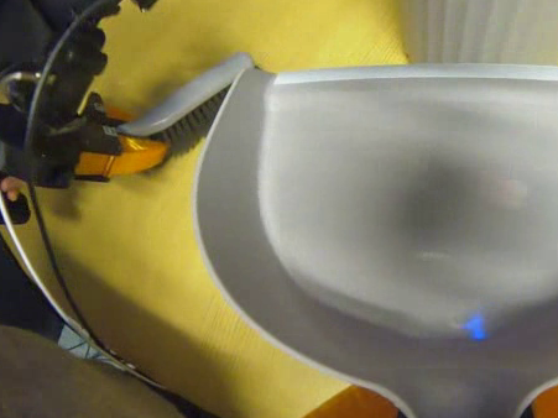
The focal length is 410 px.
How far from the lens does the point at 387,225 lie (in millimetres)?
160

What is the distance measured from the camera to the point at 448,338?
137 millimetres

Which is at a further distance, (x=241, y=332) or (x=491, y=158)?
(x=241, y=332)

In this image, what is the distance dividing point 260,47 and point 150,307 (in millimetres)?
363

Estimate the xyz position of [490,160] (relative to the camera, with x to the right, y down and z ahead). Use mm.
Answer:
(86, -23, 144)

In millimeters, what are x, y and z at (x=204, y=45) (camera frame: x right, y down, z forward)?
(-126, -247, 513)

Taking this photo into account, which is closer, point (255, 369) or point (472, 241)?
point (472, 241)

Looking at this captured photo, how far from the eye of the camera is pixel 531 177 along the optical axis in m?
0.135

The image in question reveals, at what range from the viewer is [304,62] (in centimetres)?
44.2

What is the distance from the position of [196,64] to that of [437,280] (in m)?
0.470

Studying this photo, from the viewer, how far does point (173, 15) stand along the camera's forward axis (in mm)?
577

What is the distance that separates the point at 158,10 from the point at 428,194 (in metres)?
0.659

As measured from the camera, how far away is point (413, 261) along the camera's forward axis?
0.502 feet

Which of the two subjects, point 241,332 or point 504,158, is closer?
point 504,158

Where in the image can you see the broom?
(192, 99)

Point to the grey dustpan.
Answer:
(450, 205)

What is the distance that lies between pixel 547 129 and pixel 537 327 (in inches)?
3.74

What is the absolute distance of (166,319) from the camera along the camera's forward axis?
1.269ft

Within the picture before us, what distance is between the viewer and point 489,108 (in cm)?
14.4
